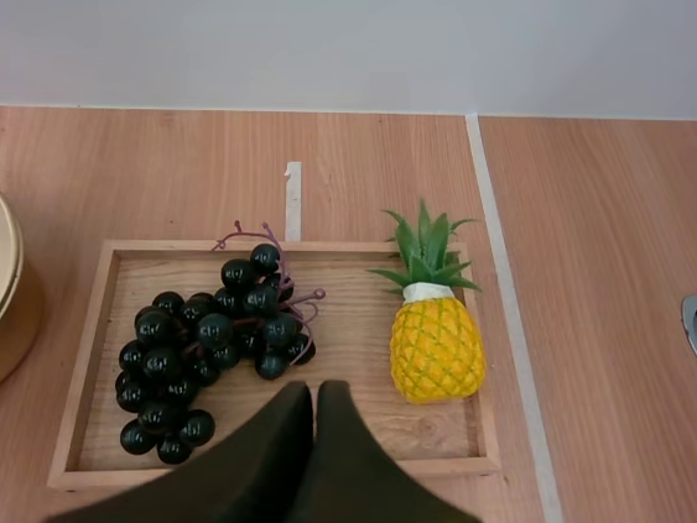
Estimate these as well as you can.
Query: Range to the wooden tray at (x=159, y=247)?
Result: Close to 13.4in.
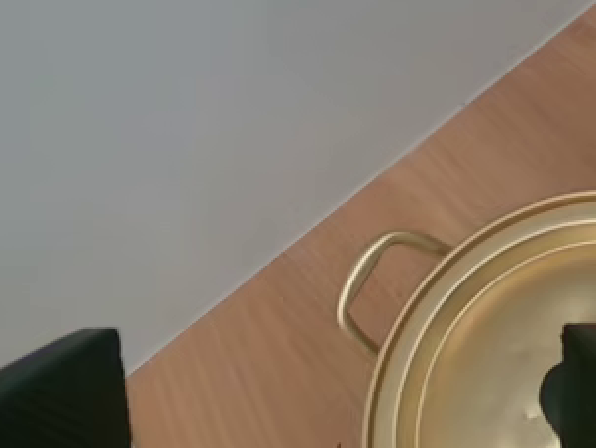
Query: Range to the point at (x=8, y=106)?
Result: Close to 12.5in.
